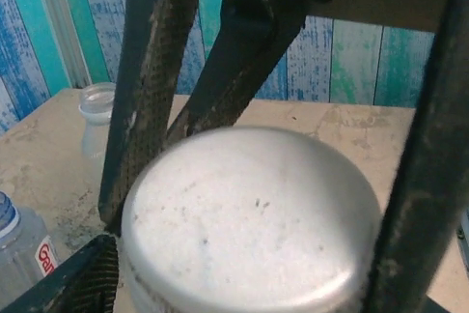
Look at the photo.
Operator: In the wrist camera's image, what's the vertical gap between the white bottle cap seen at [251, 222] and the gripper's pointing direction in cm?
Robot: Up: 3.3 cm
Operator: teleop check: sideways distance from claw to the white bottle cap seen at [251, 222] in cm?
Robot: Right: 0.5 cm
